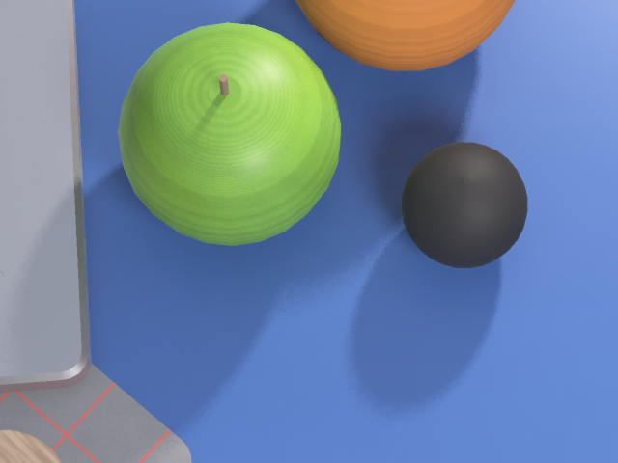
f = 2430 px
Compute the depth of the ball seen at [464, 204] in camera coordinates. In cm, please. No need to be exact. Just the number.
Answer: 75
Depth of point [569, 6] from the viewer in cm? No need to be exact. Just the number.
Answer: 81
Is point [46, 114] nearer than 100 centimetres to the camera or not? Yes or no?
Answer: yes
Guess how far point [312, 138] is from the lens. In cm, please. No need to be exact. Just the number.
Answer: 74
